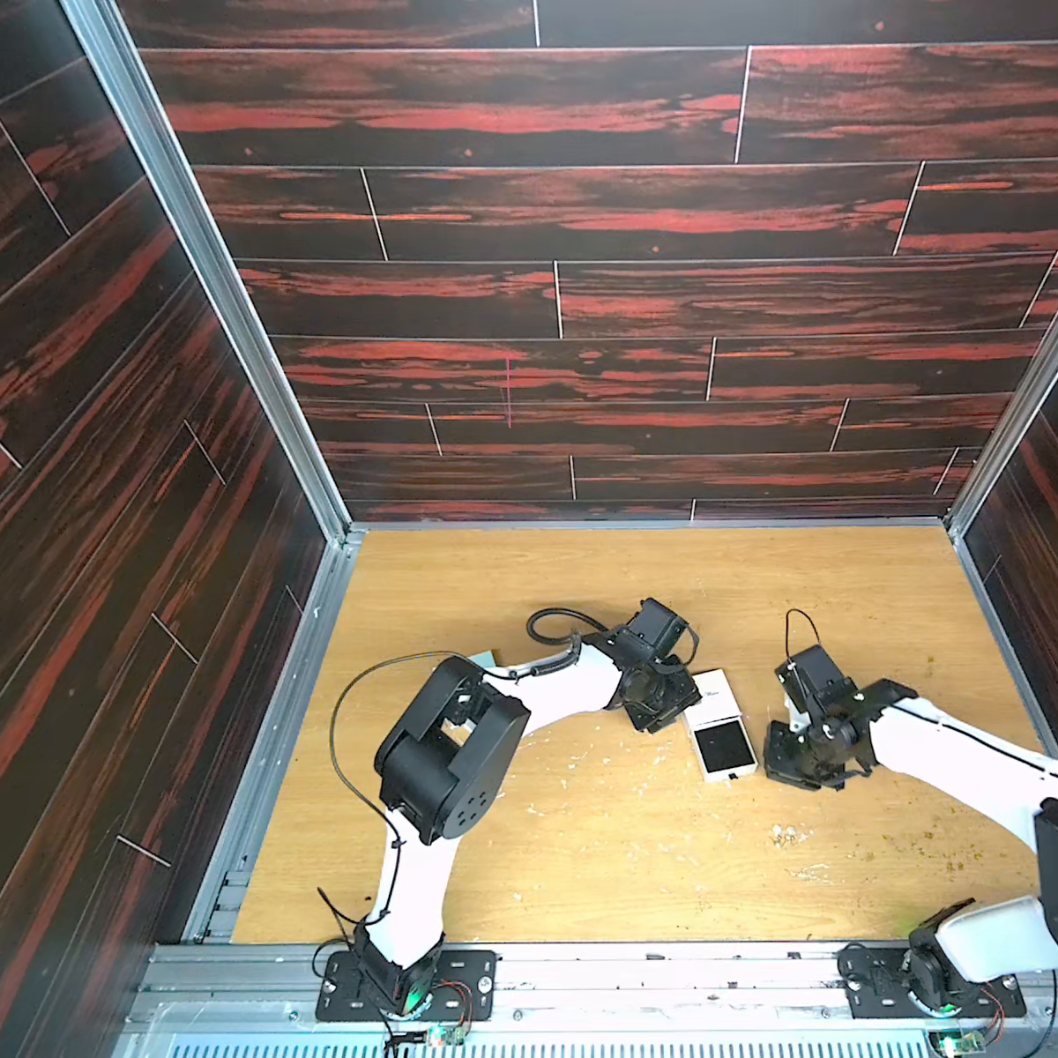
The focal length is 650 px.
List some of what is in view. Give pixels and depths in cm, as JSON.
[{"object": "aluminium front rail", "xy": [681, 1002], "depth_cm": 74.9}]
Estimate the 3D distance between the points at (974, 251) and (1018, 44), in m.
0.22
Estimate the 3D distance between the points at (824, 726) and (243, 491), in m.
0.87
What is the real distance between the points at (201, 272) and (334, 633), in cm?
54.7
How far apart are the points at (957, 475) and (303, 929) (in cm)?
124.1
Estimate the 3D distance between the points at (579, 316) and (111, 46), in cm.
56.2
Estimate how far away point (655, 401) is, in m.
1.02
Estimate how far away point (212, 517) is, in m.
0.88
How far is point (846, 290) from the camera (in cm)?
89.0
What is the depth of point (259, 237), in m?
0.84
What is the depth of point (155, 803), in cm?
78.7
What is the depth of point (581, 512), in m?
1.25
